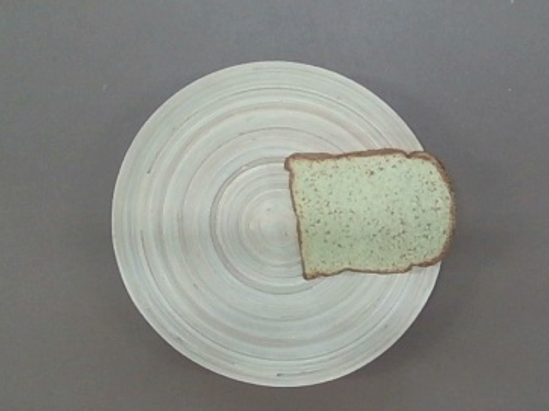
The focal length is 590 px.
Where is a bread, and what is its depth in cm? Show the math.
Location: (375, 210)
Endpoints: (297, 217), (454, 205)
Apparent size = √((454 - 297)² + (217 - 205)²) = 157 px
Actual size ≈ 13.8 cm
Depth = focal length · actual size / apparent size = 590 · 13.8 / 157 = 51.9 cm
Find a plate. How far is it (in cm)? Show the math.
Location: (203, 219)
Endpoints: (247, 64), (296, 383)
Apparent size = √((296 - 247)² + (383 - 64)²) = 323 px
Actual size ≈ 29.7 cm
Depth = focal length · actual size / apparent size = 590 · 29.7 / 323 = 54.3 cm
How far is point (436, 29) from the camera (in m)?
0.515
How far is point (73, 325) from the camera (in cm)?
59.4
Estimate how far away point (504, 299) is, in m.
0.578
